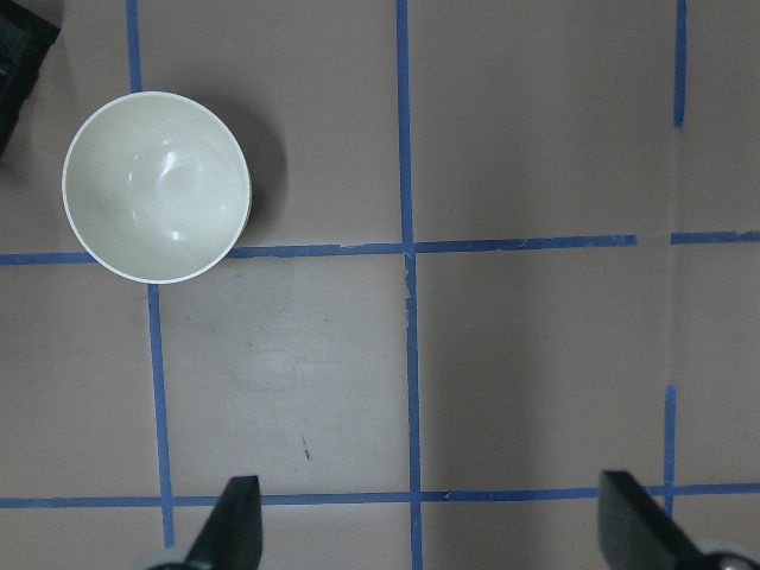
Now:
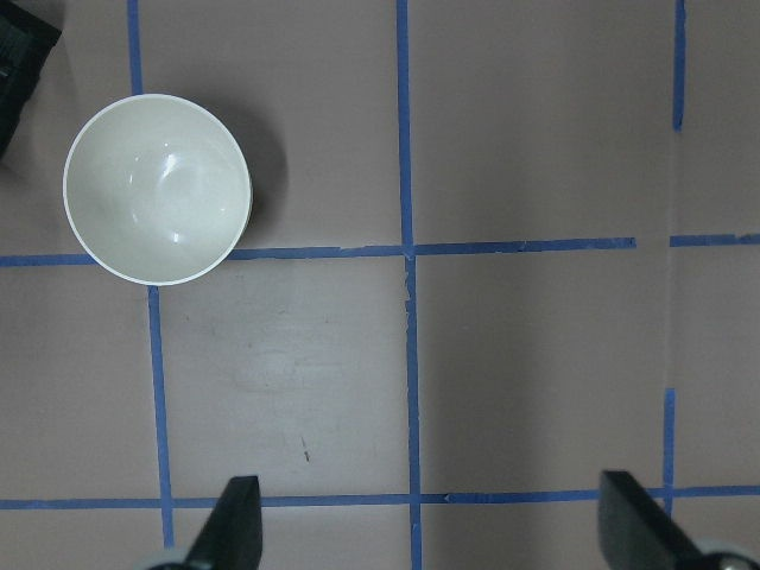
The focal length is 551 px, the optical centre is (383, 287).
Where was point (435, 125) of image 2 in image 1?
[435, 122]
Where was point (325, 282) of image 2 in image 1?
[325, 280]
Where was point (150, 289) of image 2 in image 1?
[150, 287]
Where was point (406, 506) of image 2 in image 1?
[406, 504]
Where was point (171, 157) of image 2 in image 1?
[170, 155]
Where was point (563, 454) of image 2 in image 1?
[564, 452]
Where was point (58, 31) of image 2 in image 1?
[57, 29]
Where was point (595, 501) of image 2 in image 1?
[595, 500]
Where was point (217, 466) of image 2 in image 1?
[218, 464]
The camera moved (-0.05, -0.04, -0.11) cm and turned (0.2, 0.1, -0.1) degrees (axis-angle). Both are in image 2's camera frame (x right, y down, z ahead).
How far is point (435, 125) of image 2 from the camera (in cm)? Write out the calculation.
Match in image 1: (435, 122)
Lens distortion: small
With the camera's turn undone = (435, 122) rotated by (-0.2, -0.1, 0.1) degrees = (434, 124)
Parallax in x = 434 - 435 = -1 px, too small to triangulate
Depth ~ 49.7 cm
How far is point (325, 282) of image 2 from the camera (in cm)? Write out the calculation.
Match in image 1: (325, 280)
Lens distortion: small
With the camera's turn undone = (325, 280) rotated by (-0.2, -0.1, 0.1) degrees = (324, 282)
Parallax in x = 324 - 325 = -1 px, too small to triangulate
Depth ~ 51.3 cm
